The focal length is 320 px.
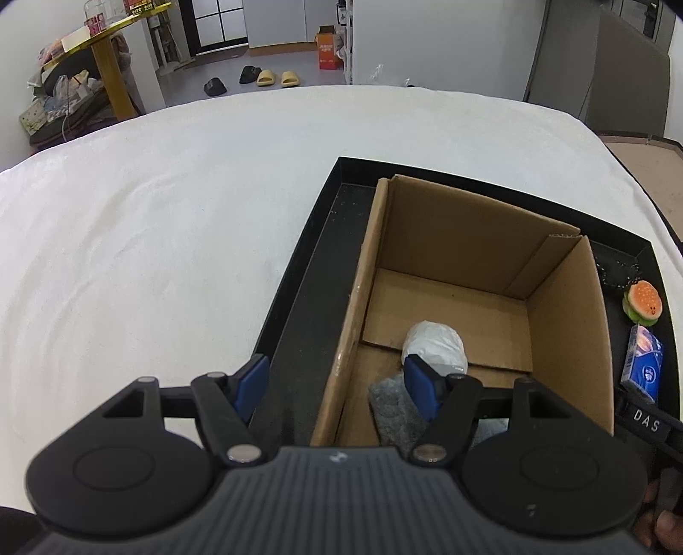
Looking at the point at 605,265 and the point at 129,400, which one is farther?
the point at 605,265

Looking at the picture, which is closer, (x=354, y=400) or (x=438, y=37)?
(x=354, y=400)

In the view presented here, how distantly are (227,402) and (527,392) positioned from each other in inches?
3.44

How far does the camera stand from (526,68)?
3.622 feet

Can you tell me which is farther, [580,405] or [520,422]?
[580,405]

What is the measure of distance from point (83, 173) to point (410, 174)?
0.55 metres

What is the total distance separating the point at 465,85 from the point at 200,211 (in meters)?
1.51

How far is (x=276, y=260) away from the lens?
282mm

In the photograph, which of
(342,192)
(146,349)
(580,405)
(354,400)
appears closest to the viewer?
(580,405)

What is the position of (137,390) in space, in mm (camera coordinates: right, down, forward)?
(-61, 32, 79)

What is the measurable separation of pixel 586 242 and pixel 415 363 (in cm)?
15.0

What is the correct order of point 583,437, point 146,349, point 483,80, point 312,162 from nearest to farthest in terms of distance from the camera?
point 583,437 → point 146,349 → point 312,162 → point 483,80

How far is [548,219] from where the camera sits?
0.553 feet

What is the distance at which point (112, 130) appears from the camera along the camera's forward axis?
49.9cm

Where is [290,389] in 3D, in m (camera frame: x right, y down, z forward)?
(-0.033, 0.074, 0.212)

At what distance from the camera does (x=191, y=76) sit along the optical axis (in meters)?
1.89

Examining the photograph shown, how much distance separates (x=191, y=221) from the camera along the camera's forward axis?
12.51 inches

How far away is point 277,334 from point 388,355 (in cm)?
8.1

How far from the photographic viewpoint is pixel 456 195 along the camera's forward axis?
0.585ft

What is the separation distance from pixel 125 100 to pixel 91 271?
0.92 m

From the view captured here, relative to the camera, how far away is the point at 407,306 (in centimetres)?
23.4

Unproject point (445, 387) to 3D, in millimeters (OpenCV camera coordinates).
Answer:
(35, 34, 97)

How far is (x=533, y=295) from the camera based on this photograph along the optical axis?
8.77 inches
